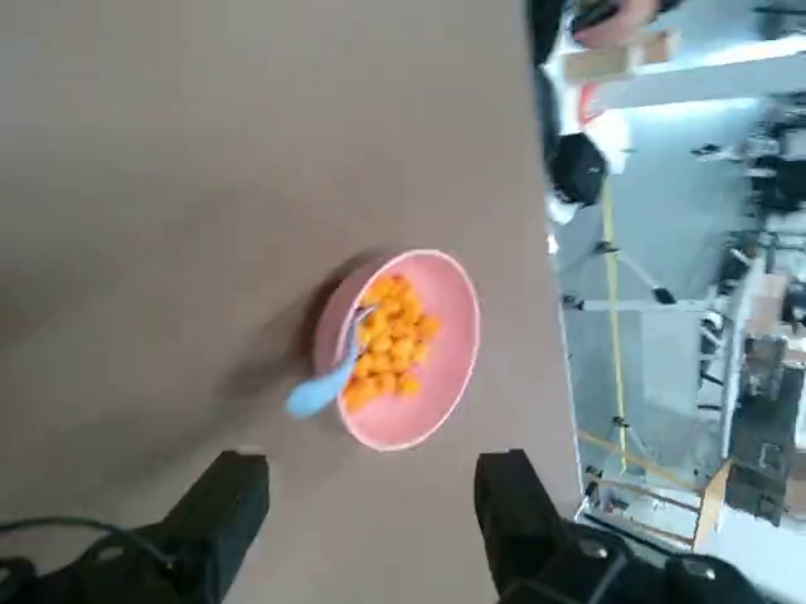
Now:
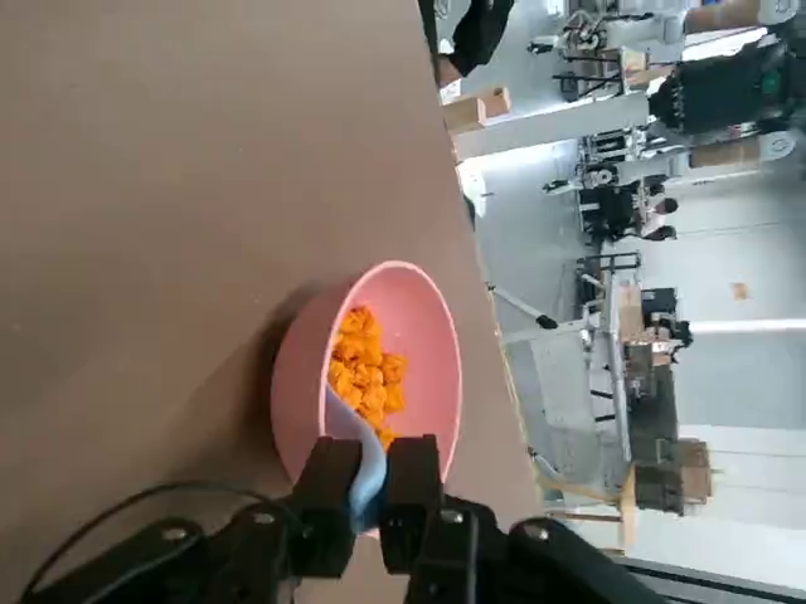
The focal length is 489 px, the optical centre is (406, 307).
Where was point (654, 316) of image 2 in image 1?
[796, 312]
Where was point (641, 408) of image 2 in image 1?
[754, 407]
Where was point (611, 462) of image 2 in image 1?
[709, 453]
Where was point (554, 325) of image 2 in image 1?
[672, 301]
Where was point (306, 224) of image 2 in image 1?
[369, 208]
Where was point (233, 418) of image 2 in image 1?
[289, 345]
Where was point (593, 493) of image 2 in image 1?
[677, 478]
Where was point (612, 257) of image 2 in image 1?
[776, 235]
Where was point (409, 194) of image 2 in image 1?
[478, 179]
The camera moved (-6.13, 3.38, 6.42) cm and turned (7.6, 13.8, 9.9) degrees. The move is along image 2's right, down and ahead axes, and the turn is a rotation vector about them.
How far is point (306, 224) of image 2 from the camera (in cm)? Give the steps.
In image 1: (369, 208)
Lens distortion: small
Without the rotation = (369, 208) rotated by (-7.6, -13.8, -9.9) degrees = (236, 289)
Parallax in x = 236 - 306 = -70 px
Pixels from centre = 236 - 406 = -170 px
Depth = (focal length × move right - pixels from centre × move ahead) / parallax = (489 × (-6.13) - (-170) × 6.42) / (-70) = (-2997.57 - (-1091.4)) / (-70) = -1906.17 / (-70) = 27.2 cm
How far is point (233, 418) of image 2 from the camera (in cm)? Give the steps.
In image 1: (289, 345)
Lens distortion: small
Without the rotation = (289, 345) rotated by (-7.6, -13.8, -9.9) degrees = (166, 451)
Parallax in x = 166 - 233 = -67 px
Pixels from centre = 166 - 406 = -240 px
Depth = (focal length × move right - pixels from centre × move ahead) / parallax = (489 × (-6.13) - (-240) × 6.42) / (-67) = (-2997.57 - (-1540.8)) / (-67) = -1456.77 / (-67) = 21.7 cm
